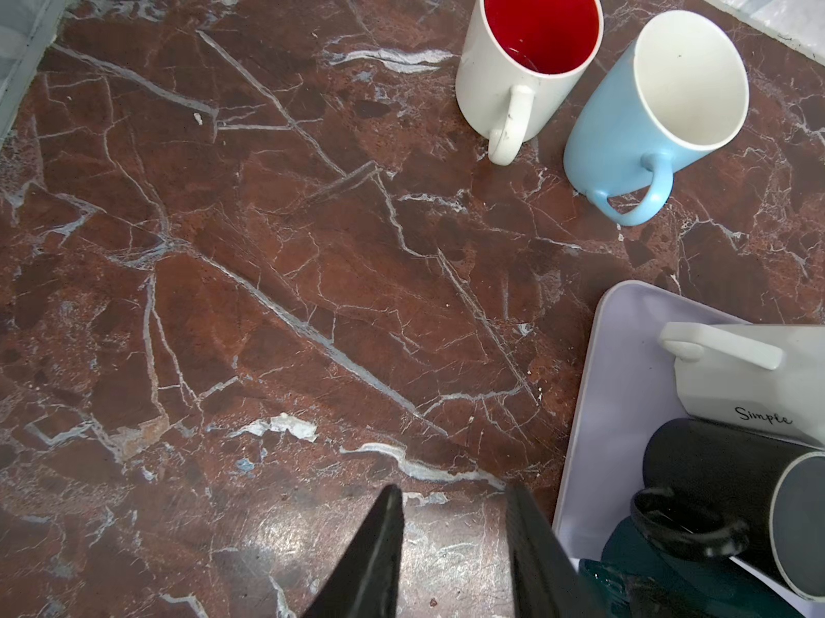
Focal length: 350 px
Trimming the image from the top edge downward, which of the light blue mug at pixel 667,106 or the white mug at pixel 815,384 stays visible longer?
the white mug

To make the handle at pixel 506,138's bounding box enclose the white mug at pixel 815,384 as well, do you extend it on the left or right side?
right

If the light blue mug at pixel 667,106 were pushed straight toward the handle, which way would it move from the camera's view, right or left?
left

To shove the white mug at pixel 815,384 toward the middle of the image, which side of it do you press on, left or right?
right

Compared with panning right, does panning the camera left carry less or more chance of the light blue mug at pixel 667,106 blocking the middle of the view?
less

